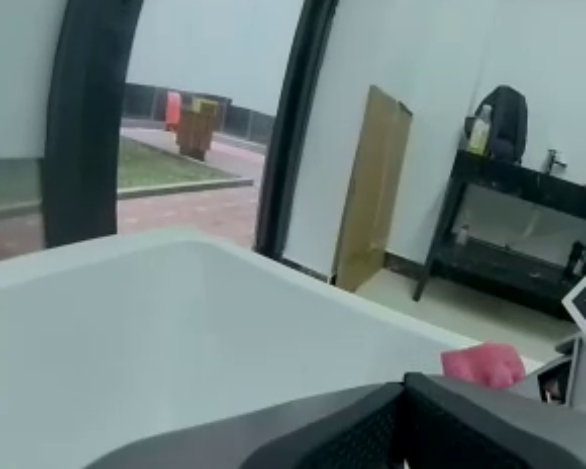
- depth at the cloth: 0.22 meters
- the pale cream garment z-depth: no pale cream garment in view
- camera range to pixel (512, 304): 1.40 meters
